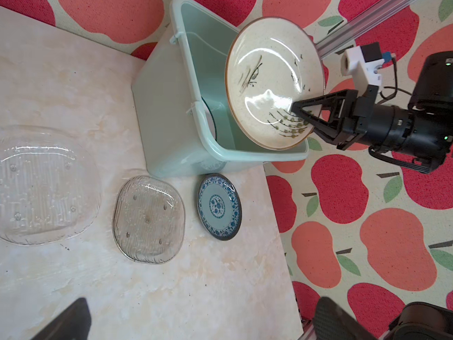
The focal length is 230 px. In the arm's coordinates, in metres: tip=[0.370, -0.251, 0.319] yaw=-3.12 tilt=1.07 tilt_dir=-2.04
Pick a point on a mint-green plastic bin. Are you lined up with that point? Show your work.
Mint-green plastic bin: pixel (181, 75)
Where the gripper would land if lowered vertically: (47, 295)
Error right in the picture ≈ 0.079 m
Error up in the picture ≈ 0.276 m
Picture right, in the arm's axes = (cos(yaw), sin(yaw)) = (cos(-3.12), sin(-3.12)) = (-1.000, -0.022)
Picture up, in the arm's axes = (-sin(yaw), cos(yaw)) = (0.022, -1.000)
Move = error right × picture right + error up × picture up = 0.079 × (-1.000, -0.022) + 0.276 × (0.022, -1.000) = (-0.073, -0.278) m
Goal = tip + move = (0.370, -0.251) + (-0.073, -0.278) = (0.297, -0.529) m
Length of the move = √((-0.073)² + (-0.278)²) = 0.287 m
Lined up (within 0.02 m)? 0.287 ≥ 0.02, so no
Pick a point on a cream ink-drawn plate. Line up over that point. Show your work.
Cream ink-drawn plate: pixel (274, 74)
Where the gripper would land if lowered vertically: (47, 295)
Error right in the picture ≈ 0.198 m
Error up in the picture ≈ 0.296 m
Picture right, in the arm's axes = (cos(yaw), sin(yaw)) = (cos(-3.12), sin(-3.12)) = (-1.000, -0.022)
Picture up, in the arm's axes = (-sin(yaw), cos(yaw)) = (0.022, -1.000)
Move = error right × picture right + error up × picture up = 0.198 × (-1.000, -0.022) + 0.296 × (0.022, -1.000) = (-0.191, -0.300) m
Goal = tip + move = (0.370, -0.251) + (-0.191, -0.300) = (0.179, -0.551) m
Length of the move = √((-0.191)² + (-0.300)²) = 0.356 m
Lined up before the move (within 0.02 m)? 0.356 ≥ 0.02, so no
